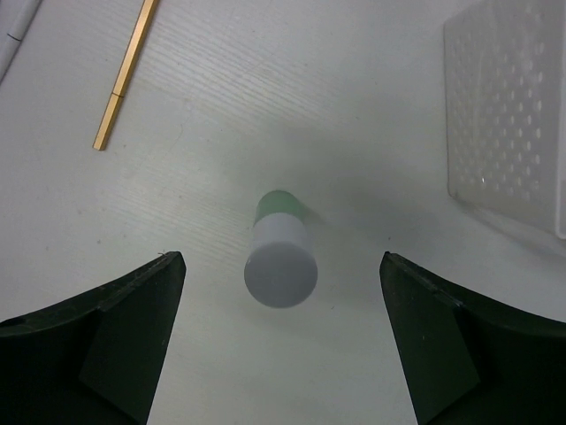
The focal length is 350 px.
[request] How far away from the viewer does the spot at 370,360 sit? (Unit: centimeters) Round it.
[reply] Approximately 28 cm.
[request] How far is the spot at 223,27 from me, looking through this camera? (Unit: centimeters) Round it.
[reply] Approximately 22 cm.
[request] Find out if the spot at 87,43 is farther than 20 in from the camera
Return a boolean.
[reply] false
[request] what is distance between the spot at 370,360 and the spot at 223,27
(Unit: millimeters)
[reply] It comes to 269 mm.
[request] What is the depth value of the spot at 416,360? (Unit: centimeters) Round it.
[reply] It's about 11 cm away.
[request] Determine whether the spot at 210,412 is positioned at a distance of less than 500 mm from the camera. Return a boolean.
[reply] true
